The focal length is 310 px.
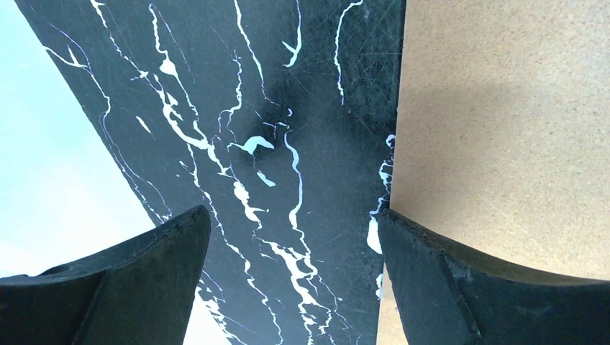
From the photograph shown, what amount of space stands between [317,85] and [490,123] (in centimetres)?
6.4

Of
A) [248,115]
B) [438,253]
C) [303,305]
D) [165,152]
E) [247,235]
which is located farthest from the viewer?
[303,305]

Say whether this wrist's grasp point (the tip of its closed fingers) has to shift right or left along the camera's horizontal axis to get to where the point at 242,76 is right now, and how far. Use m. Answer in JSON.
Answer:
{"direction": "left", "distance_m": 0.021}

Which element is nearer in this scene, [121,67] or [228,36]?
[228,36]

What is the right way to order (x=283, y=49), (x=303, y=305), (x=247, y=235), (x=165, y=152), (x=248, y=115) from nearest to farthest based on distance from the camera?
(x=283, y=49) < (x=248, y=115) < (x=165, y=152) < (x=247, y=235) < (x=303, y=305)

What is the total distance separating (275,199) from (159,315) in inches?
3.19

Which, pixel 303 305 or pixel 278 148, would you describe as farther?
pixel 303 305

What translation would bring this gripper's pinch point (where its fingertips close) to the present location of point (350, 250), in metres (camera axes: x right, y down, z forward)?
(0.031, 0.024, 0.022)

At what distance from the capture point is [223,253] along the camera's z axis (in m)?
0.209

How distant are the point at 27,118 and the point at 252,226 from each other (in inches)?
5.54

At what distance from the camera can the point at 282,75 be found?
0.122 m

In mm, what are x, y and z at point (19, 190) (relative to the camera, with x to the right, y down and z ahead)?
(-164, 9, 179)

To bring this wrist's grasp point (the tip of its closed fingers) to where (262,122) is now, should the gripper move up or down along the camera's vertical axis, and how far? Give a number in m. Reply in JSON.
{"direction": "up", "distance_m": 0.041}

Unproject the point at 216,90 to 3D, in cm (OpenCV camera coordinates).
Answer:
(-3.6, -3.7, 13.4)

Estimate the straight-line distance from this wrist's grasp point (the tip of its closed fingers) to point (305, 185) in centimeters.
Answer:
1.4

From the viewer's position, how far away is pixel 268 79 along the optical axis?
4.91 inches

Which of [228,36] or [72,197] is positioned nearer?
[228,36]

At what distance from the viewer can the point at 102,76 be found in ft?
0.482

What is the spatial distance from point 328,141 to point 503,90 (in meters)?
0.066

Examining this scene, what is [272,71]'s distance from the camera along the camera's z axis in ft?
0.401

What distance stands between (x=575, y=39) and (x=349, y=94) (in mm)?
68

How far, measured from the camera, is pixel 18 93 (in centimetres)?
16.7

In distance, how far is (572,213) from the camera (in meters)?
0.120

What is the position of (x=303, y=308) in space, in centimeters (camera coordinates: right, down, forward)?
(0.3, 9.6, 22.3)

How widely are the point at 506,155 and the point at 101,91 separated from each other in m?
0.183

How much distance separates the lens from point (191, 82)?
13.5 cm

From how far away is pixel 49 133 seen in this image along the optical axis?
0.179m
